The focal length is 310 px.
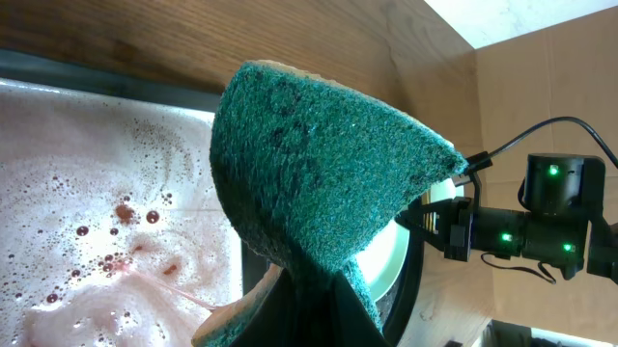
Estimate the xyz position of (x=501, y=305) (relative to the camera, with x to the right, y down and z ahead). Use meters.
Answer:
(0.558, 0.386, 0.914)

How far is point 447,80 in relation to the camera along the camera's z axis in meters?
0.75

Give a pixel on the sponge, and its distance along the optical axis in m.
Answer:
(319,173), 0.079 m

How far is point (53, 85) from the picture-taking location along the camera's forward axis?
0.622 ft

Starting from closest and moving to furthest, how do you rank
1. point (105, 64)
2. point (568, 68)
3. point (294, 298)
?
1. point (294, 298)
2. point (105, 64)
3. point (568, 68)

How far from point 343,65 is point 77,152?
33.8 centimetres

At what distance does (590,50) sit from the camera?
77.0cm

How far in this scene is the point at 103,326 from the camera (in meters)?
0.20

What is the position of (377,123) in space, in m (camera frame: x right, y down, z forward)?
(0.017, -0.013, 0.080)

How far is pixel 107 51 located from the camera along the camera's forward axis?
22.4 cm

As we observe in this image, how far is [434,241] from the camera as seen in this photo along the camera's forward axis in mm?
408

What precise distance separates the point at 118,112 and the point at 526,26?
100.0 centimetres

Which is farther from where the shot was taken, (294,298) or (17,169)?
(17,169)

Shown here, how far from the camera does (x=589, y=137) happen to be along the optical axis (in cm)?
77.5

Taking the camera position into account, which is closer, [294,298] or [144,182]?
[294,298]

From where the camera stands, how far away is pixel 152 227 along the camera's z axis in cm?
22.8

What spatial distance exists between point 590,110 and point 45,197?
1050 mm

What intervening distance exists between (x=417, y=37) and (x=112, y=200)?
630 millimetres
